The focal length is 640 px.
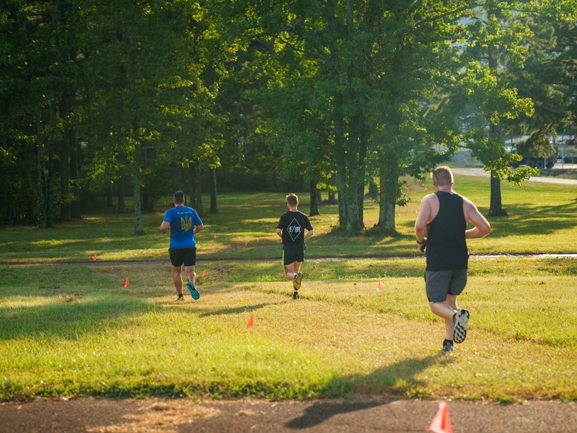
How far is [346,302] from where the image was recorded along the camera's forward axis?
1150cm

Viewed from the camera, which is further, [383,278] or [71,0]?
[71,0]

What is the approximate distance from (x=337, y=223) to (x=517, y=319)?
28.8 metres

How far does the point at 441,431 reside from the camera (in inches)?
196

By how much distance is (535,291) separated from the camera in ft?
40.6

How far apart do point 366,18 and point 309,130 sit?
5.72m

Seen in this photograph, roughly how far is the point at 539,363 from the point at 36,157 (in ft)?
146

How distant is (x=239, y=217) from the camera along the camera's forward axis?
44829 mm

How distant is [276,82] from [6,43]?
12.2m

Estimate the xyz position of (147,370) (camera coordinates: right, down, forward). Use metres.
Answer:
(-1.51, 1.65, 6.88)

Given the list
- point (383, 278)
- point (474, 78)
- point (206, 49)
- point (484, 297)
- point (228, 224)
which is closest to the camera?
point (484, 297)

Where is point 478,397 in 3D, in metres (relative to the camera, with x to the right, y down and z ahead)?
(1.78, 1.70, 6.01)

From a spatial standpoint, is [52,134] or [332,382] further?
[52,134]

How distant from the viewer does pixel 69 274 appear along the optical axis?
18.5 m

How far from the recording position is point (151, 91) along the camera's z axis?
110ft

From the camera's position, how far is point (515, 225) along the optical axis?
3485 centimetres

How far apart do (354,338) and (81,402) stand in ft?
11.9

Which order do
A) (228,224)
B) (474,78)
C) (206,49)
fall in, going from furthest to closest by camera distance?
(228,224) → (206,49) → (474,78)

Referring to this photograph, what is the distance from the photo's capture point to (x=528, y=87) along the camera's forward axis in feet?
134

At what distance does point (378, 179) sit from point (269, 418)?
24.8 metres

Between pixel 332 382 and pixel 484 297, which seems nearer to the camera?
pixel 332 382

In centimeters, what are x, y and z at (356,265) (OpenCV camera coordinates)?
(212, 151, 1988)

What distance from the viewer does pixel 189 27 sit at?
36.3 m
